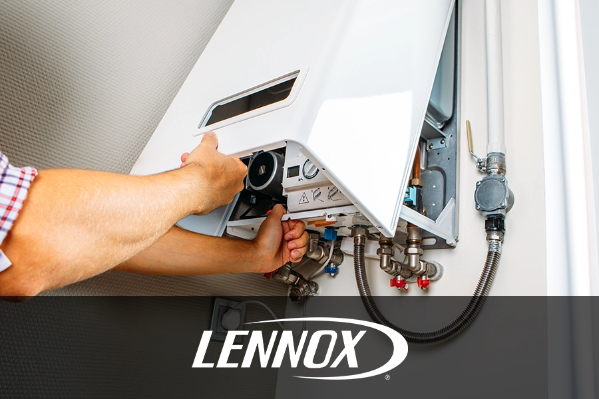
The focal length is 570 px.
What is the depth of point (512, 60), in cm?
100.9
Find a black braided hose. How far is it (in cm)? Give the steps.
Location: (450, 326)
Opposite edges: (363, 301), (488, 293)
Size in pixels = √((488 − 363)² + (301 − 293)²) = 125 px
Physical size ≈ 20.0 cm
Distance = focal length × physical size / size in pixels = 570 × 20.0 / 125 = 91.2 cm
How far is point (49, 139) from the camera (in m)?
0.928
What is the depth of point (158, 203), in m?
0.678
